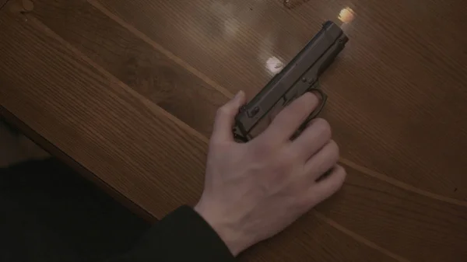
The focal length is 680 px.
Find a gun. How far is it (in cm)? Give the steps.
Pixel: (292, 83)
Opposite edges: (237, 141), (342, 30)
Size in the image = sqrt((342 - 237)^2 + (141 - 30)^2) = 153 px
True size: about 17.0 cm
Depth = focal length * true size / size in the image = 680 * 17.0 / 153 = 75.6 cm
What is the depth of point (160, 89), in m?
0.782
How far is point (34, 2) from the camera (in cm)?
78.0
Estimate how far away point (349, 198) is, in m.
0.782
